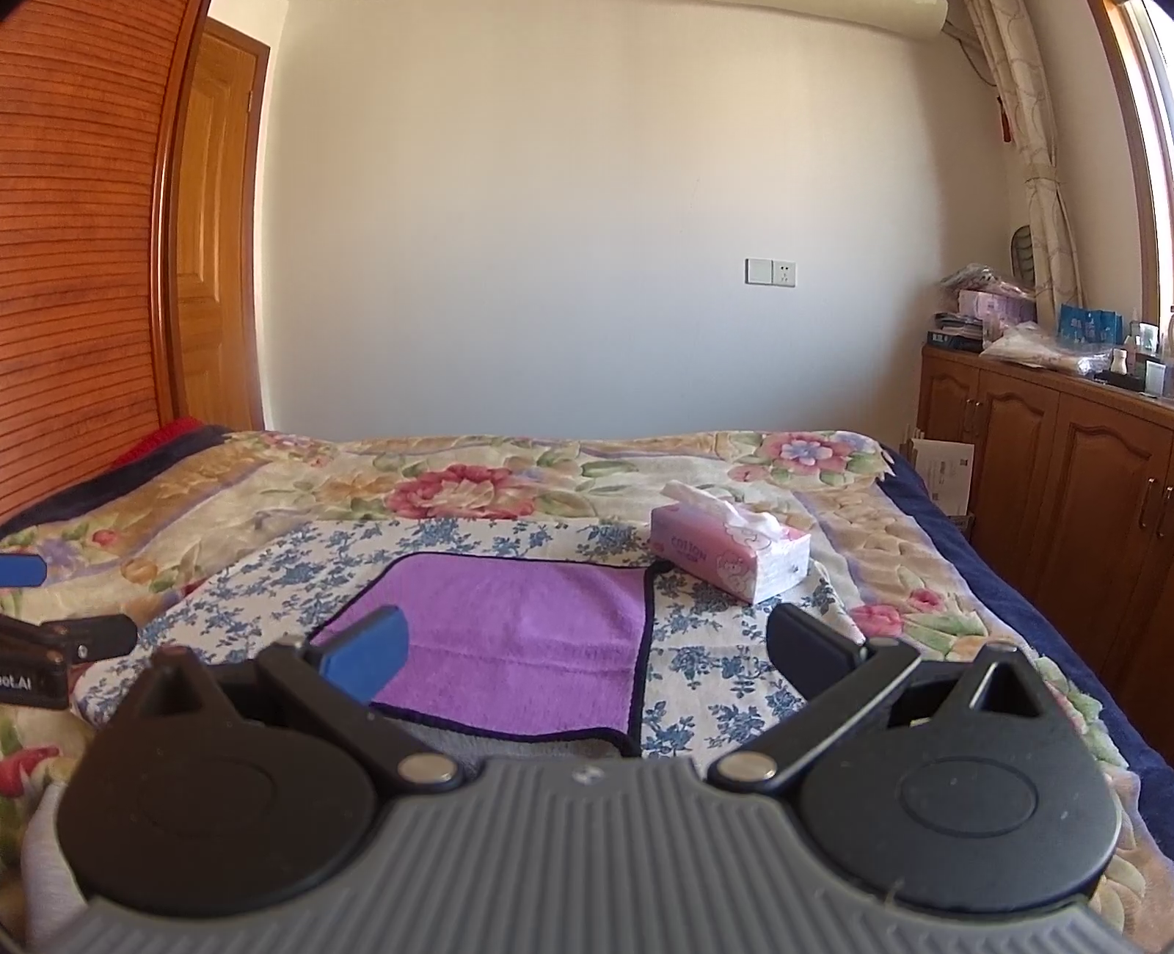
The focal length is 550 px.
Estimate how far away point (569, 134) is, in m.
1.589
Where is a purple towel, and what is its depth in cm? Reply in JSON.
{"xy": [515, 647], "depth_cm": 43.6}
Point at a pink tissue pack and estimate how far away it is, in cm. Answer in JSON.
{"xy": [748, 555], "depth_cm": 50.1}
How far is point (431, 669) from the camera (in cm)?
40.4
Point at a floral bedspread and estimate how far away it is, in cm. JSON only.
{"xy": [136, 555], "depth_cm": 58.5}
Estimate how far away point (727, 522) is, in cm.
51.8
